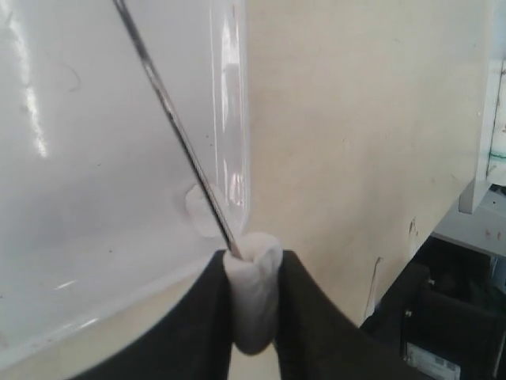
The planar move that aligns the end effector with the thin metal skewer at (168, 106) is 43mm left and 35mm up.
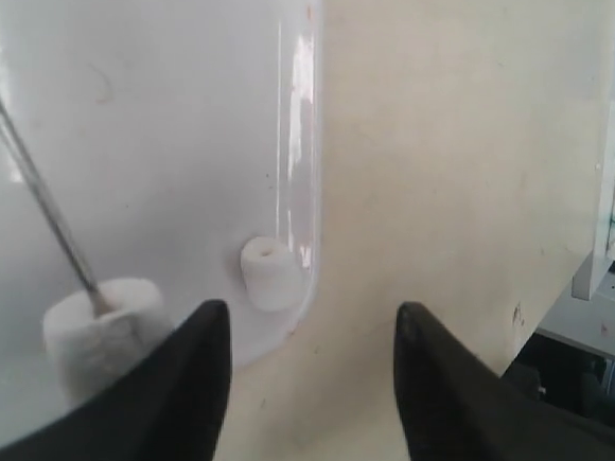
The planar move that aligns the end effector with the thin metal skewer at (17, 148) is 79mm left and 35mm up.
